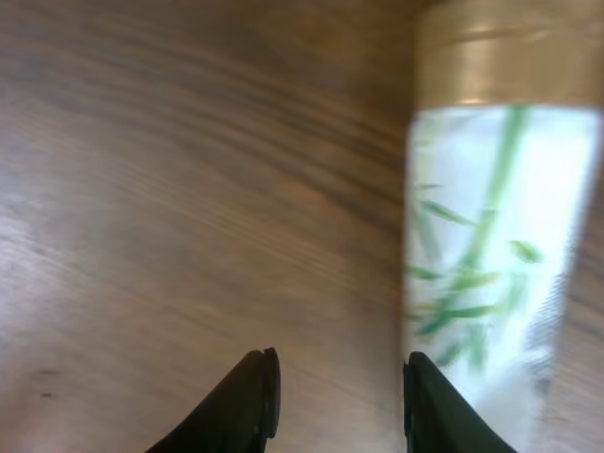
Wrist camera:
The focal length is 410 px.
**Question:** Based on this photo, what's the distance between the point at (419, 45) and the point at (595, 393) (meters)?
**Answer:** About 0.150 m.

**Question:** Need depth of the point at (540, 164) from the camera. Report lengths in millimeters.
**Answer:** About 95 mm.

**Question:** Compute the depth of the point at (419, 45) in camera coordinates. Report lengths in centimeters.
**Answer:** About 13.3 cm.

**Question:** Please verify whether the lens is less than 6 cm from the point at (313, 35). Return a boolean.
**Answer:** False

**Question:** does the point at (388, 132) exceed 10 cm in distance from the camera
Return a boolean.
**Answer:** True

